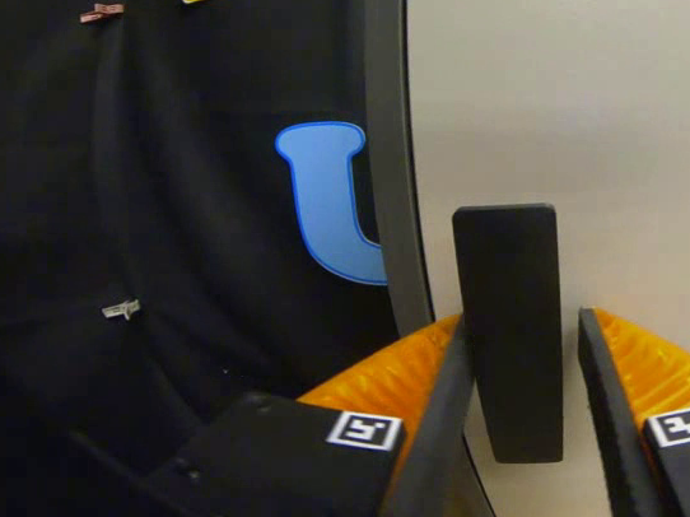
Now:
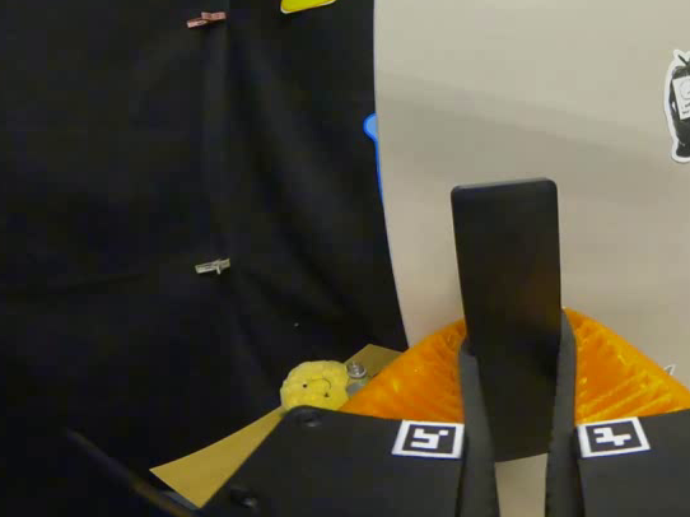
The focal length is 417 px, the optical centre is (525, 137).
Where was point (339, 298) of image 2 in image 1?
[265, 345]
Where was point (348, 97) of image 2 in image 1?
[263, 107]
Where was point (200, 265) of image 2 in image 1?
[107, 308]
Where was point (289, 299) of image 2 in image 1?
[210, 346]
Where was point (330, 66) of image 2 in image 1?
[238, 69]
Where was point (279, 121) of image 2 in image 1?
[177, 134]
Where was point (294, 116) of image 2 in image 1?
[193, 128]
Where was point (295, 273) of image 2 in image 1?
[212, 317]
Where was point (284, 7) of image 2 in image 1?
out of view
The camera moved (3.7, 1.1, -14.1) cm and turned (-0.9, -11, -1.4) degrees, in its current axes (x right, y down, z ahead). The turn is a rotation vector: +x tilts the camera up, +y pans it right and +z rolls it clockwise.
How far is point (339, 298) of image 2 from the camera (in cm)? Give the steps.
Same point in image 1: (265, 345)
Lens distortion: too large to triangulate
Depth by eye ~ 76.7 cm
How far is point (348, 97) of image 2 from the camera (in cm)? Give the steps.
Same point in image 1: (263, 107)
Lens distortion: too large to triangulate
Depth by eye ~ 76.0 cm
